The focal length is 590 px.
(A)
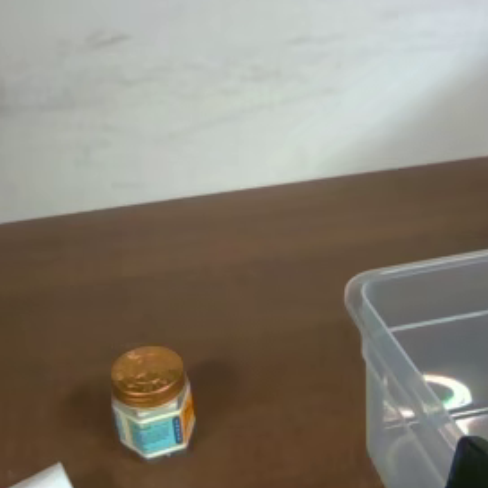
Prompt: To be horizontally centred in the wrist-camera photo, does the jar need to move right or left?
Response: Right.

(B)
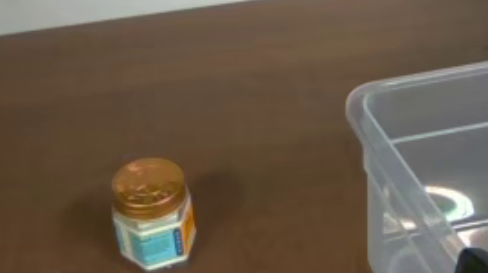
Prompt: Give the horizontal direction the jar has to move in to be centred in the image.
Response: Right.

